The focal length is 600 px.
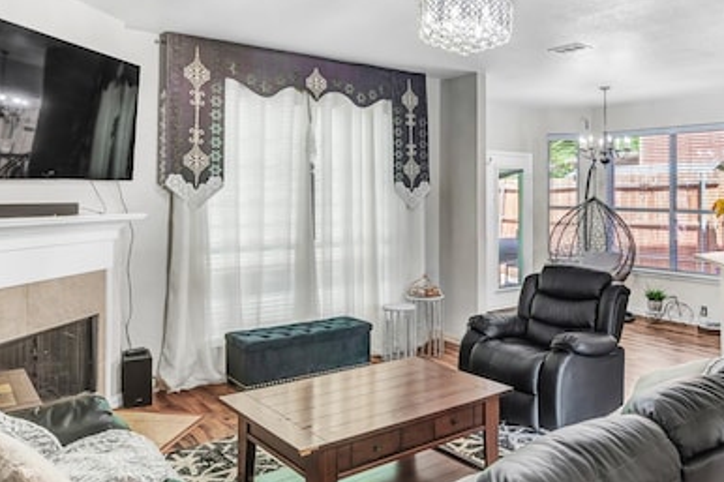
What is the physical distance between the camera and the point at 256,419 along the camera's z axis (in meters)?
2.82

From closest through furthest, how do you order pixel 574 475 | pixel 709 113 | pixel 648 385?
pixel 574 475 < pixel 648 385 < pixel 709 113

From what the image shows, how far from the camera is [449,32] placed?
2566mm

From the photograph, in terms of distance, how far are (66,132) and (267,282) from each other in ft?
6.35

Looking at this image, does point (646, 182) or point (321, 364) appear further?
point (646, 182)

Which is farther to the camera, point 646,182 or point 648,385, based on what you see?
point 646,182

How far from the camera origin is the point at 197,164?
448cm

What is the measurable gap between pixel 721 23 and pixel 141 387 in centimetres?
453

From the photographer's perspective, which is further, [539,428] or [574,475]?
[539,428]

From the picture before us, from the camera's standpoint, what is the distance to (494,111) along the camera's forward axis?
23.0ft

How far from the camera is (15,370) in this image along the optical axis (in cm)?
362

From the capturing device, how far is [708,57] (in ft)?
14.7

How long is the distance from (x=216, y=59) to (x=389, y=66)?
1537mm

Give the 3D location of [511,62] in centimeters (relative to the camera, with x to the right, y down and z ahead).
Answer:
(127, -152, 489)

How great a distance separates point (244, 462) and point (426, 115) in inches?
142

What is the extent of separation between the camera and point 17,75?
3139 millimetres

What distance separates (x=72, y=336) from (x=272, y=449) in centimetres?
194

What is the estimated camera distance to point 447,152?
5740 mm

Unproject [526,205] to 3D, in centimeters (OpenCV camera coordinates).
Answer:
(211, -46, 746)

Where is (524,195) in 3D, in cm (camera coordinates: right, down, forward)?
(208, -58, 744)

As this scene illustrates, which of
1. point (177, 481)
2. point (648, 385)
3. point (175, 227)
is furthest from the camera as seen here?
point (175, 227)

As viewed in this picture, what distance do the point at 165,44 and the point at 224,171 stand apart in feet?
3.28

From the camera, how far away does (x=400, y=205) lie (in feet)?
18.2
